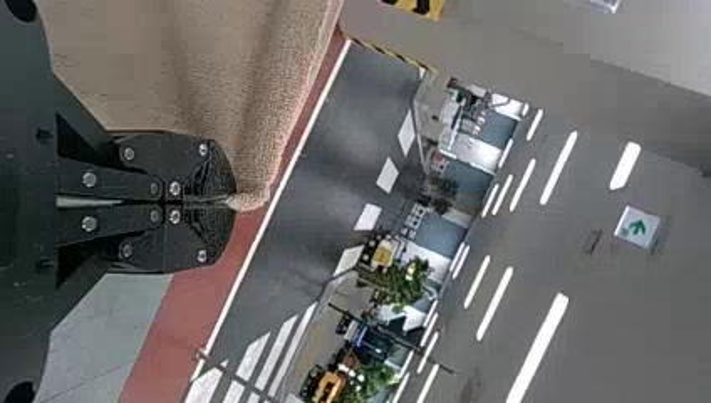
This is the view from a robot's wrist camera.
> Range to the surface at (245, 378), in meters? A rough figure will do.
4.43 m.
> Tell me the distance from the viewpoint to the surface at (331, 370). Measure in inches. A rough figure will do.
415 in, roughly.
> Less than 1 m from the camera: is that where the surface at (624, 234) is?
no
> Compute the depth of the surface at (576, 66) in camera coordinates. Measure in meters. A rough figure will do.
About 1.91 m from the camera.
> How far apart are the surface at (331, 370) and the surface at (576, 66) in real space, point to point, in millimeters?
10512 mm or so.
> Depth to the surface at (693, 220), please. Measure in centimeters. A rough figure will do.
It's roughly 227 cm from the lens.
